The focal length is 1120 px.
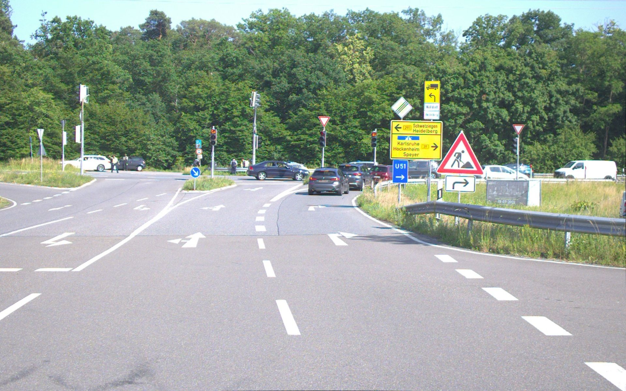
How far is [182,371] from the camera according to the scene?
8512mm

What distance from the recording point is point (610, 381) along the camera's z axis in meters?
8.33

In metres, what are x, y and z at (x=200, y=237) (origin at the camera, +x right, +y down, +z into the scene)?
(-2.46, 1.02, 24.92)

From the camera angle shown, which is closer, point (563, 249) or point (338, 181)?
point (563, 249)

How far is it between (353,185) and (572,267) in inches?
1624

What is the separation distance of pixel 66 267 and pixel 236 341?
8.04m

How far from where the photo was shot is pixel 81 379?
26.8 ft

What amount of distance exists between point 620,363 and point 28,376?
15.5ft

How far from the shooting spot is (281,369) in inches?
338

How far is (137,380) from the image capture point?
26.4 feet

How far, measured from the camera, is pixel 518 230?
2246 cm

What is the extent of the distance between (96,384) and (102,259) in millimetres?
11185

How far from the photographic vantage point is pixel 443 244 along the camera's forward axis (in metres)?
22.8

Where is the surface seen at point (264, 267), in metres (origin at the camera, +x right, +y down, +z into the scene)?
(-0.74, 1.21, 17.77)

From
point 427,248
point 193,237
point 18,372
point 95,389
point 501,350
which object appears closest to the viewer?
point 95,389

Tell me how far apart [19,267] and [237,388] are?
1035 centimetres

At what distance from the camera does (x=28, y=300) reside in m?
12.8

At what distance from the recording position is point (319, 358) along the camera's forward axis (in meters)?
9.12

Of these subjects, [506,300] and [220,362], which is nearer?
[220,362]

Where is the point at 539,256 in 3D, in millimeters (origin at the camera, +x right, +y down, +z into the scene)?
(4089, 1156, 19985)

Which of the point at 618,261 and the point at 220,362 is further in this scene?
the point at 618,261

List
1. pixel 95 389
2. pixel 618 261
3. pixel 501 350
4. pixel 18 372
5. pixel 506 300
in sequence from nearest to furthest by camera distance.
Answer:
pixel 95 389
pixel 18 372
pixel 501 350
pixel 506 300
pixel 618 261

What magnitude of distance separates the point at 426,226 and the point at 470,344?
1742 centimetres
